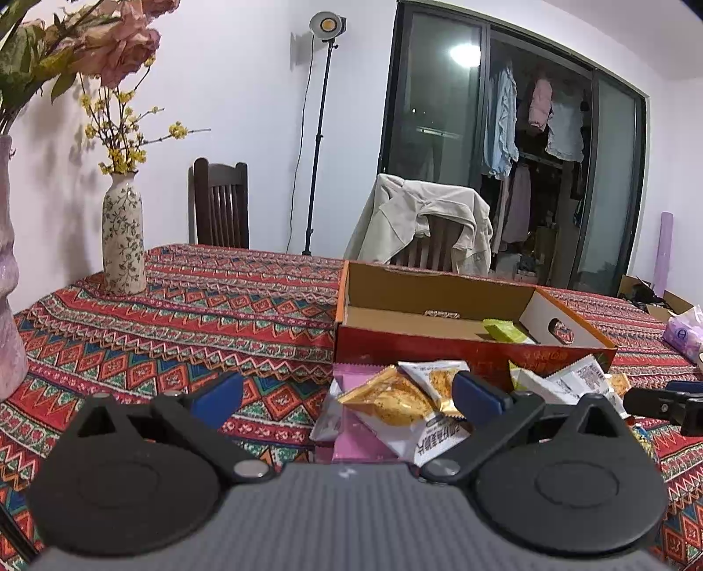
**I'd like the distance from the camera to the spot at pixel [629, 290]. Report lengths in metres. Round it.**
2.1 metres

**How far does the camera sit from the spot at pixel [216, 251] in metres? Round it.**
0.7 metres

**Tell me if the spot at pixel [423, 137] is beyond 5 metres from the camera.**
Nope

